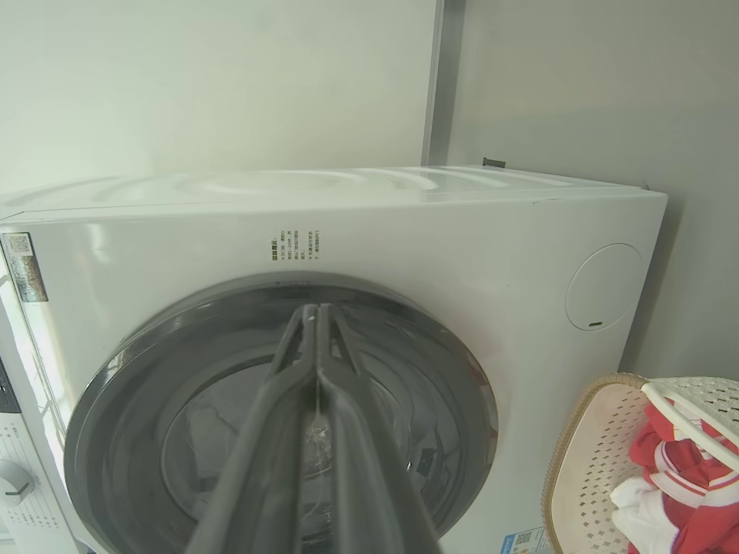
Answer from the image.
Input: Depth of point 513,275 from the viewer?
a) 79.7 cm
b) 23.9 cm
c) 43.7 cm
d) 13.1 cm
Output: c
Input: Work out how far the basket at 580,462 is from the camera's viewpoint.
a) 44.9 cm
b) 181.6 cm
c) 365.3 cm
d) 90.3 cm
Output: a
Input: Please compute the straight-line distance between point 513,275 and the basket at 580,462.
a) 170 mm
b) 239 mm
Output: b
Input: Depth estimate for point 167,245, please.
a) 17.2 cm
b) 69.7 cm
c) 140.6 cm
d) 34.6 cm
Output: d
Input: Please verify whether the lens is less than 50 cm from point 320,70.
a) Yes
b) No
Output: b
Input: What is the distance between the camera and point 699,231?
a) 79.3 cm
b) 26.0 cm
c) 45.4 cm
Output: c
